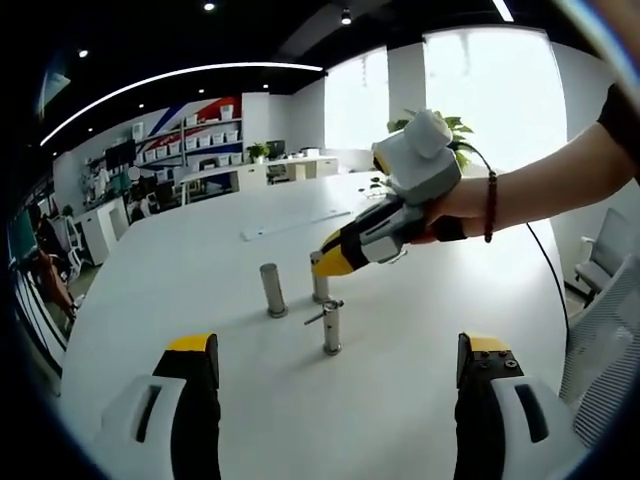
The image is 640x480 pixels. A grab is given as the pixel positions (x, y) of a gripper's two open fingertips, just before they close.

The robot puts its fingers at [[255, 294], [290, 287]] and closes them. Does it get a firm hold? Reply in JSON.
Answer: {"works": true}

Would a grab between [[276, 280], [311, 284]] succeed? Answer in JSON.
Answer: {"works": false, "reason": "slips"}

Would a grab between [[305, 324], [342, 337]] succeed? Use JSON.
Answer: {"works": true}

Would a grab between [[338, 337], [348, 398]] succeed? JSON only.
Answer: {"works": false, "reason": "finger_hits_object"}

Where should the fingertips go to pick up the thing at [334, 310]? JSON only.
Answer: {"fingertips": [[304, 341], [350, 319]]}

